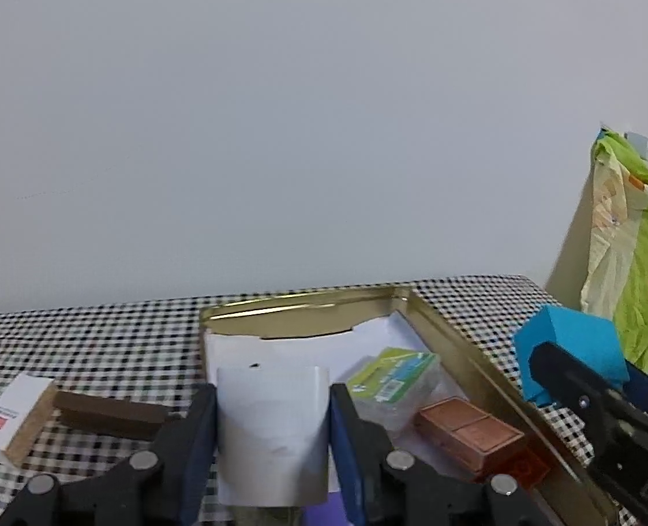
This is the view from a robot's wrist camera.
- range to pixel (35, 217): 10.6 in
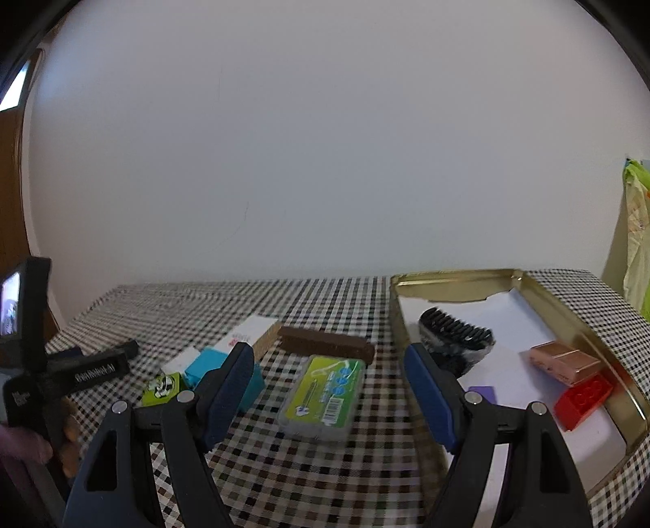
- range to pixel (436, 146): 11.5 in
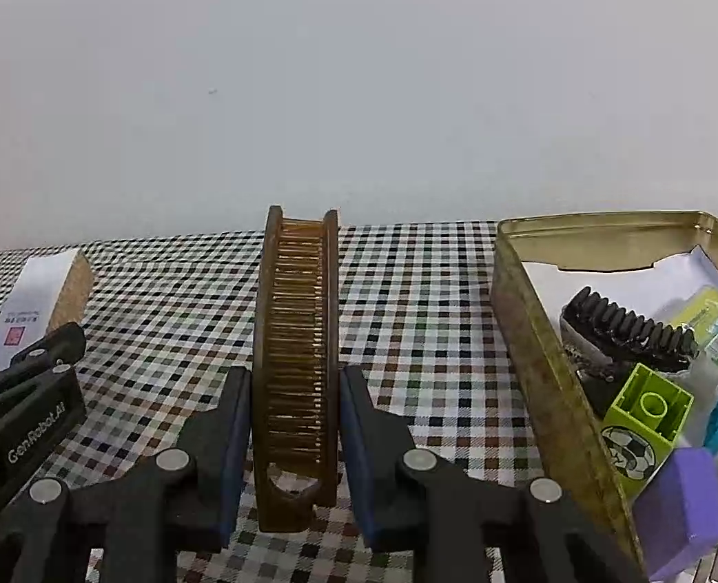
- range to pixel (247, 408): 4.0 in
